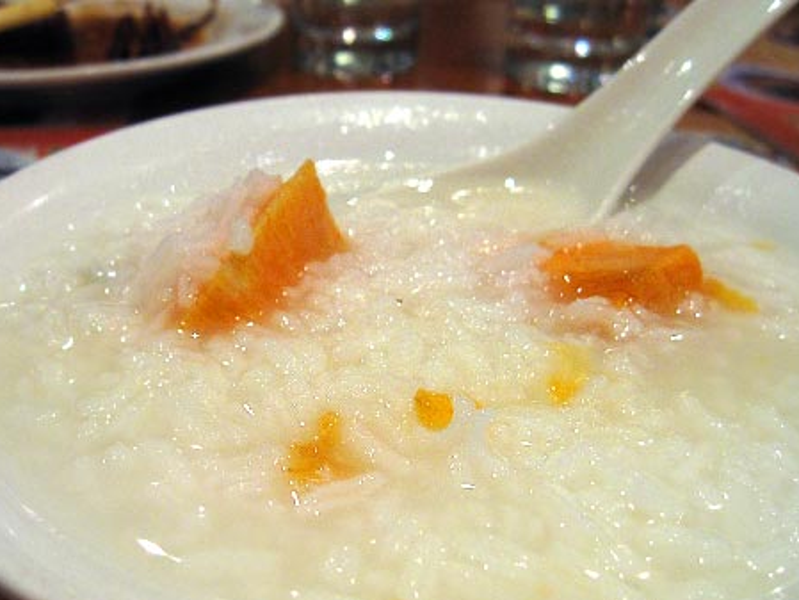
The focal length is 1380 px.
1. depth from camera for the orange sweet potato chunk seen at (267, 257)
26.0 cm
